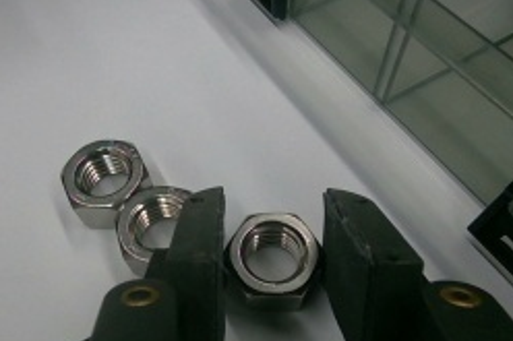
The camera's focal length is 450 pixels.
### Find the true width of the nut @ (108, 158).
Somewhere near 0.9 in.

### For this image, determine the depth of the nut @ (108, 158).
That's 4.8 in.

